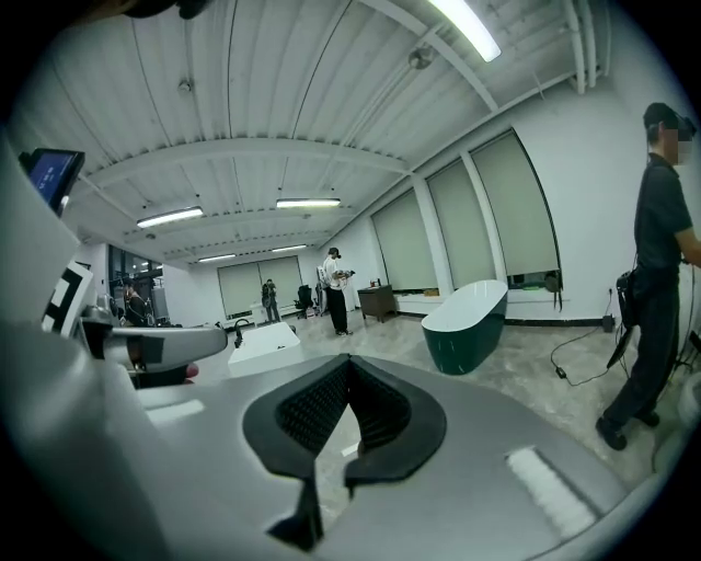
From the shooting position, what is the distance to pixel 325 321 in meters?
4.41

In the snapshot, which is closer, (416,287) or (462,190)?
(462,190)

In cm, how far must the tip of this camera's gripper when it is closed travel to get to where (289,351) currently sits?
161.6

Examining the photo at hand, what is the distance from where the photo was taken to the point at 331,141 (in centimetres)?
178.5

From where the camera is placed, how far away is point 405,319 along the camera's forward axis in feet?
10.44

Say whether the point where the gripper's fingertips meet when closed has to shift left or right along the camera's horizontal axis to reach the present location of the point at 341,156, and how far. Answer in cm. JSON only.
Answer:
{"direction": "left", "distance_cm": 12.9}

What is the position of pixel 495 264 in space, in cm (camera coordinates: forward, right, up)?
(183.8, 194.8, 13.2)

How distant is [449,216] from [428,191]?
0.59m

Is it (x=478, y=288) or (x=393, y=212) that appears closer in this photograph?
(x=478, y=288)

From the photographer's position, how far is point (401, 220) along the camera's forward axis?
127.23 inches

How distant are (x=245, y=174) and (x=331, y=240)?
143.30 inches

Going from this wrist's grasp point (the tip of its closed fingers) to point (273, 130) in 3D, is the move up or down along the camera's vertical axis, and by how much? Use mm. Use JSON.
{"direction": "up", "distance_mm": 1630}

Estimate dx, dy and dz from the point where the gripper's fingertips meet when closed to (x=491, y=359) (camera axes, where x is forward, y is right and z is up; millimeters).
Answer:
(1120, 1361, -779)

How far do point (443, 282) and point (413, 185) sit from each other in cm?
177.5

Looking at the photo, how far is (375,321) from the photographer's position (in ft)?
11.58

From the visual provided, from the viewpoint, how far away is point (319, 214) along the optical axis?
142.22 inches

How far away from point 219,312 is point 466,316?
6.25m

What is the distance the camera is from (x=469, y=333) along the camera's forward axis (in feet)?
3.64

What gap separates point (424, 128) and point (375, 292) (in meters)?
2.89

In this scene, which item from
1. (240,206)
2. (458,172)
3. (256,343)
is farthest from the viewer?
(240,206)

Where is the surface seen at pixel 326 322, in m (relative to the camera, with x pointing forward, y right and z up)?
(4.257, -0.655, -1.275)

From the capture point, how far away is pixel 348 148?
193.4cm

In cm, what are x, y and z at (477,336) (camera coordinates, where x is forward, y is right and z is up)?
(112.3, 102.3, -51.2)

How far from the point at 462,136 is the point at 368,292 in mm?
3249

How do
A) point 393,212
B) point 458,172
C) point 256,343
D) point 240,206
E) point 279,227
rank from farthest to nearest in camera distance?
point 279,227 → point 393,212 → point 240,206 → point 458,172 → point 256,343

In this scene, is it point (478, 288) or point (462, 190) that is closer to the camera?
point (478, 288)

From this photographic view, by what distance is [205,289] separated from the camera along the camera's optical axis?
4282 mm
